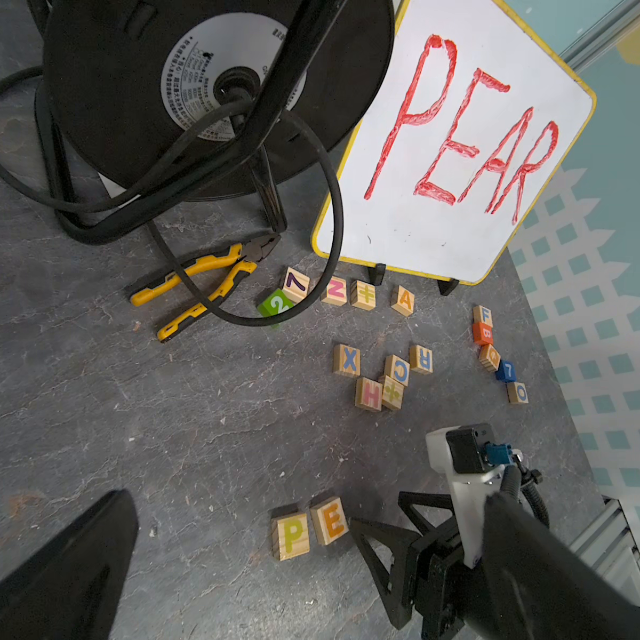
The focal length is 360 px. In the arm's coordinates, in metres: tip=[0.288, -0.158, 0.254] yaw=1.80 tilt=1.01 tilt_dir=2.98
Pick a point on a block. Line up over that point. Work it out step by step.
Block: at (327, 512)
Spot straight below the gripper: (151, 496)
Error right in the picture: about 0.161 m
Error up in the picture: about -0.015 m
Picture right, in the arm's axes = (cos(yaw), sin(yaw)) = (cos(1.80), sin(1.80)) = (-0.227, 0.974)
Picture up, in the arm's axes = (-sin(yaw), cos(yaw)) = (-0.974, -0.227)
Move = error right * picture right + error up * picture up = 0.161 * (-0.227, 0.974) + (-0.015) * (-0.974, -0.227) = (-0.022, 0.160) m
New position = tip + move = (0.288, -0.158) + (-0.022, 0.160) = (0.266, 0.002) m
Distance to move = sqrt((-0.022)^2 + 0.160^2) = 0.162 m
Lined up before the move (within 0.02 m)? 0.162 >= 0.02, so no
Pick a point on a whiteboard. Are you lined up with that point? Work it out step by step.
Whiteboard: at (434, 176)
Spot straight below the gripper: (151, 496)
Error right in the picture: about 0.245 m
Error up in the picture: about 0.322 m
Picture right, in the arm's axes = (cos(yaw), sin(yaw)) = (cos(1.80), sin(1.80)) = (-0.227, 0.974)
Picture up, in the arm's axes = (-sin(yaw), cos(yaw)) = (-0.974, -0.227)
Move = error right * picture right + error up * picture up = 0.245 * (-0.227, 0.974) + 0.322 * (-0.974, -0.227) = (-0.369, 0.166) m
New position = tip + move = (0.288, -0.158) + (-0.369, 0.166) = (-0.081, 0.008) m
Distance to move = sqrt((-0.369)^2 + 0.166^2) = 0.405 m
Lined up (within 0.02 m)? 0.405 >= 0.02, so no
